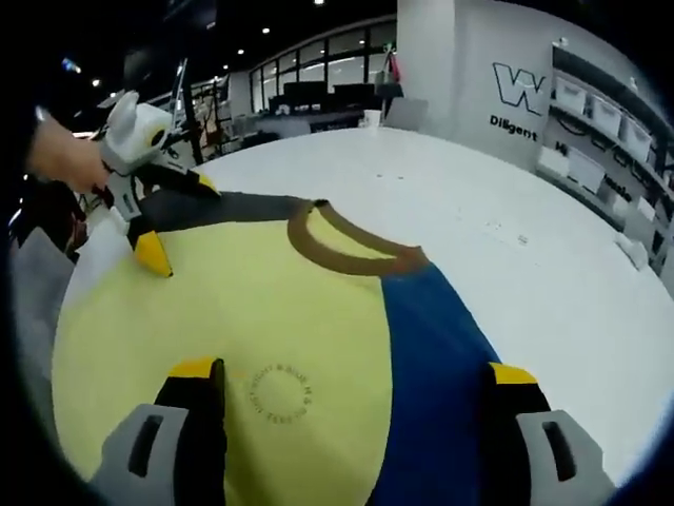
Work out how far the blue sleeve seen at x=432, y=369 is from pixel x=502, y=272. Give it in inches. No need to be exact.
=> 5 inches or so.
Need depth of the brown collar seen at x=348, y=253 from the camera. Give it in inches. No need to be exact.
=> I'd estimate 7 inches.
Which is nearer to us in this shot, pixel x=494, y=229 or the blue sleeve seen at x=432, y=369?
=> The blue sleeve seen at x=432, y=369, I think.
